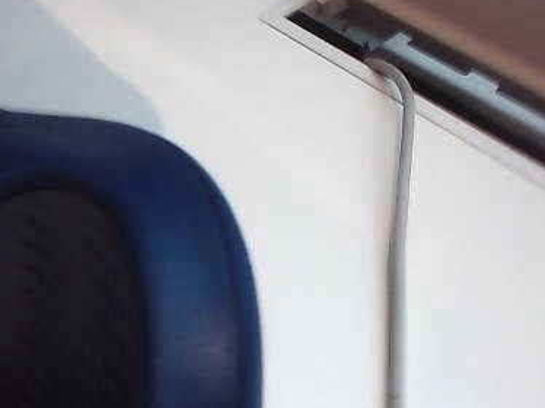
> Which is closer to where the photo was taken from, pixel <197, 98> or pixel <442, 369>?
It looks like pixel <442, 369> is nearer.
> Could you estimate how far pixel <523, 225> is from the camera?
Roughly 0.373 metres.
> Say the depth of pixel <343, 165>.
It's about 0.387 metres away.
> Tell me by how much pixel <325, 9> is farther from the camera than pixel <346, 142>.
0.094 metres.
> Work out how far pixel <340, 13> is from the camera's viewpoint.
I'd estimate 0.494 metres.
